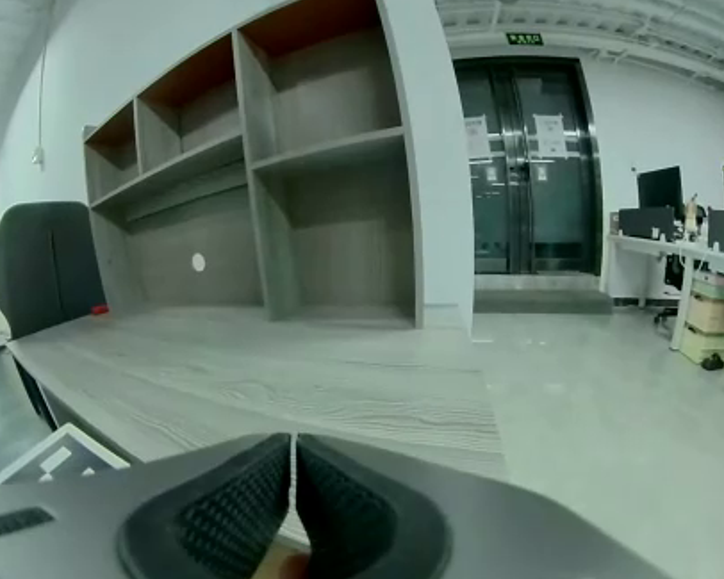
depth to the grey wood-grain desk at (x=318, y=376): 26.8 centimetres
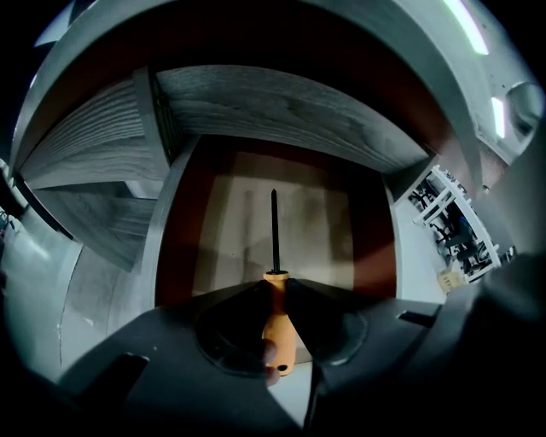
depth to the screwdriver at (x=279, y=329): 9.8 centimetres
